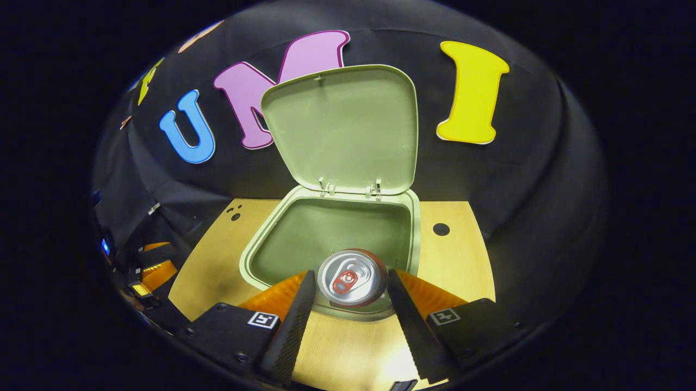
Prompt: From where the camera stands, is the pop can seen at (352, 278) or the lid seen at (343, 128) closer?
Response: pop can

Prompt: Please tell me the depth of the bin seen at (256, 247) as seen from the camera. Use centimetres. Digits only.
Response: 18.5

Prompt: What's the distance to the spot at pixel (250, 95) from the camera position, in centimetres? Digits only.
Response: 28.7

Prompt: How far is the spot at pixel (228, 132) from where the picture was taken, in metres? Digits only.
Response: 0.381

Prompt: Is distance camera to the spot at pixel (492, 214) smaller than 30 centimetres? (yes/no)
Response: No.

